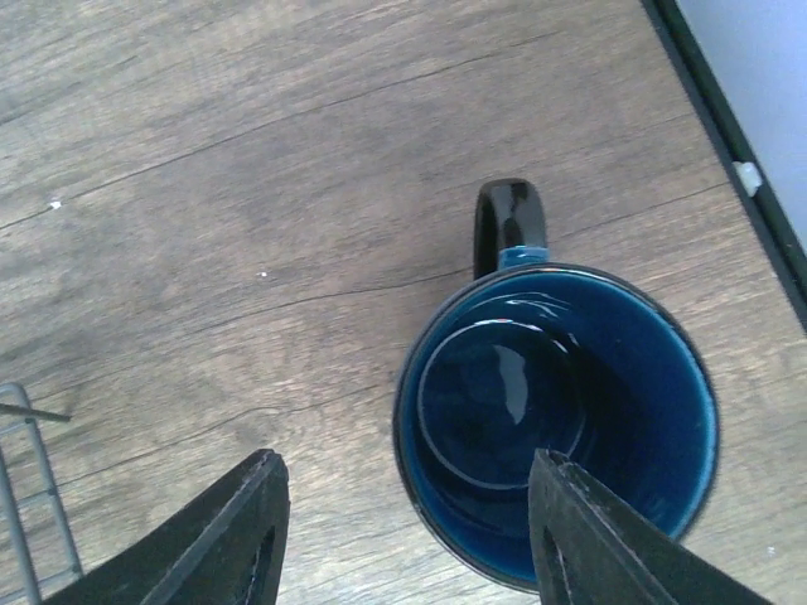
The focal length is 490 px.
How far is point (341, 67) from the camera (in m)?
0.238
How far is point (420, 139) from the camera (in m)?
0.234
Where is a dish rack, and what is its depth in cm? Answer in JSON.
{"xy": [23, 416], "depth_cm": 21.7}
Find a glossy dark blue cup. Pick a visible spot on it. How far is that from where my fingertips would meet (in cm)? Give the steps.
Where the fingertips would meet: pixel (409, 480), depth ≈ 9.5 cm
Glossy dark blue cup: pixel (552, 356), depth ≈ 20.7 cm
Forward = object depth - fingertip depth = 20.7 - 9.5 = 11.2 cm
Right of the fingertips ≈ 6.2 cm
Down from the fingertips ≈ -1.2 cm
Distance = √(forward² + right² + down²) = √(11.2² + 6.2² + (-1.2)²) = 12.9 cm
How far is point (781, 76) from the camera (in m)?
0.250
